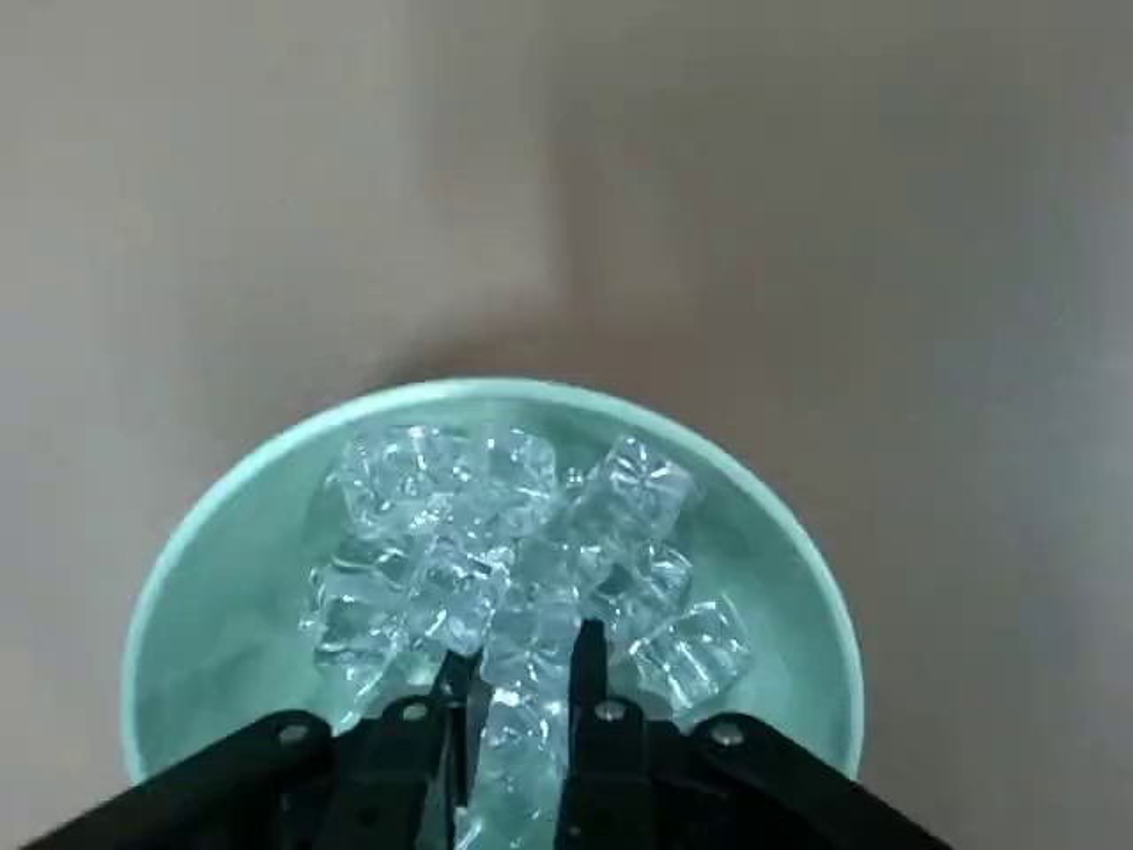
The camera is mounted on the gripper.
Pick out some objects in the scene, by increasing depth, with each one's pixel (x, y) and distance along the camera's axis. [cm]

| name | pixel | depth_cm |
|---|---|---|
| light green bowl | [215, 645] | 13.8 |
| clear ice cube | [392, 482] | 15.1 |
| clear ice cube | [572, 479] | 15.2 |
| clear ice cube | [521, 486] | 15.3 |
| clear ice cube | [700, 652] | 15.6 |
| clear ice cube | [549, 564] | 15.6 |
| clear ice cube | [393, 560] | 15.7 |
| clear ice cube | [528, 647] | 15.7 |
| clear ice cube | [454, 597] | 15.8 |
| clear ice cube | [353, 615] | 15.8 |
| clear ice cube | [523, 753] | 16.0 |
| clear ice cube | [344, 695] | 16.1 |

